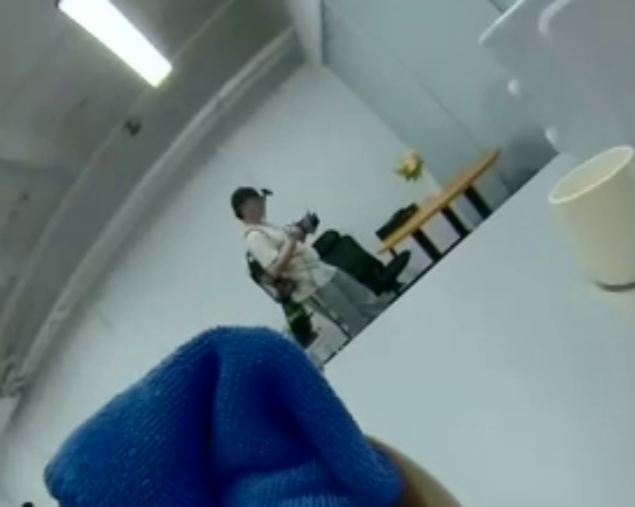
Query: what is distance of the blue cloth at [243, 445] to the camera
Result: Close to 0.08 m.
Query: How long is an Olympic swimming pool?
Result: 50 meters
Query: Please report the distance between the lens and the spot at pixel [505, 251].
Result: I'd say 0.54 m.
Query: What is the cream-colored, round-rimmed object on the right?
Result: A cup
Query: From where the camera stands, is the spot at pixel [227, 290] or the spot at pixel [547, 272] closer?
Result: It looks like the spot at pixel [547, 272] is nearer.
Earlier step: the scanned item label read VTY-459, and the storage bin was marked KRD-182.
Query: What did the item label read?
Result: VTY-459
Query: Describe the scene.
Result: The tilted view shows a white table in a plain, light-walled room, with bunched fabric up close and a pale cup to the right. In the background, a person in a dark cap sits on a chair holding a dark object. A wooden table with dark legs and a long ceiling light can also be seen.
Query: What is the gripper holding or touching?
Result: It seems to be holding or touching a bunched-up blue cloth.
